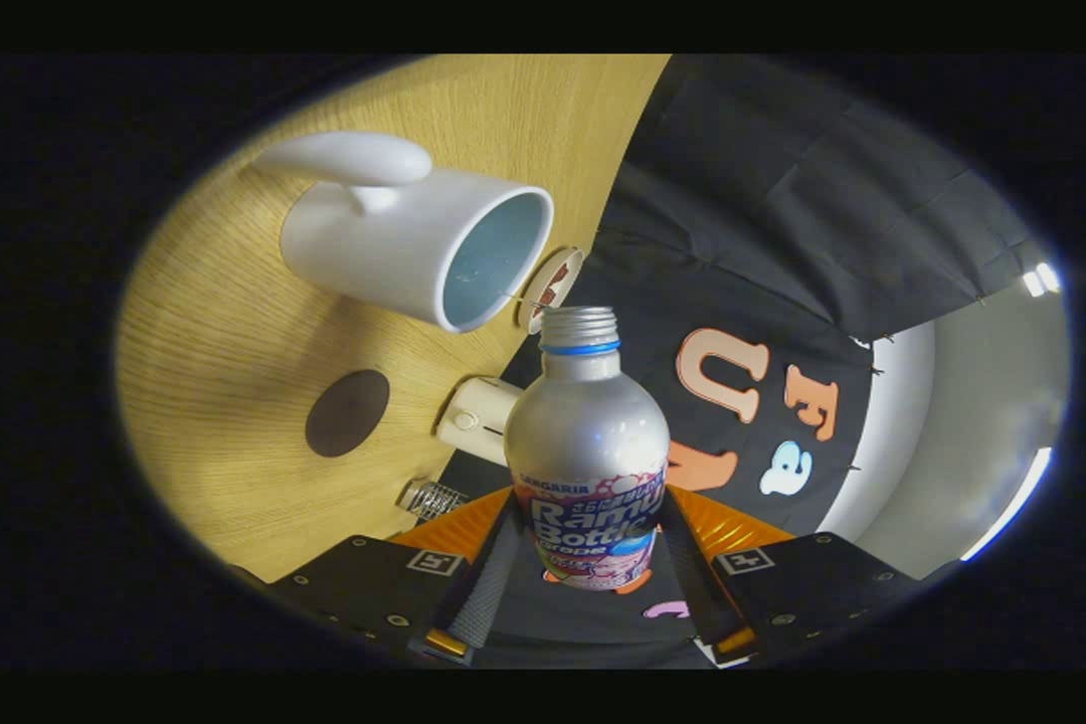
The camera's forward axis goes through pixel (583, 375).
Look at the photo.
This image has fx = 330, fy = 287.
Hey, could you tell me where the silver bottle sits relative to the gripper camera? Give me x, y, z in mm, with the axes defined as x right, y up, z backward. (0, -25, -102)
What are the coordinates, in mm, of the white cup in a camera-centered frame with axes x right, y up, z backward? (-50, 44, -79)
